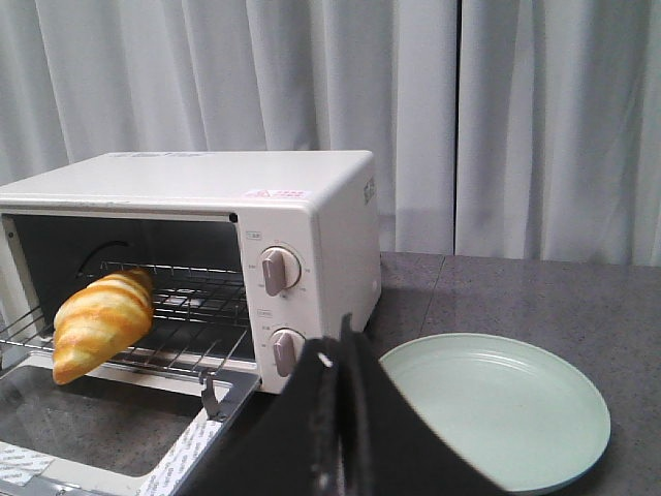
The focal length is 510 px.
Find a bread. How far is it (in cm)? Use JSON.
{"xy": [108, 314], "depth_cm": 43.4}
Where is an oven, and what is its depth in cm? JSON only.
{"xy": [255, 243], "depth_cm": 39.9}
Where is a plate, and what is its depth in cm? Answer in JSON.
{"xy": [517, 410], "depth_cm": 44.2}
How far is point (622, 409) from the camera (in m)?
0.442
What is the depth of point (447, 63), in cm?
67.9
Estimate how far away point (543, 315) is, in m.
0.597
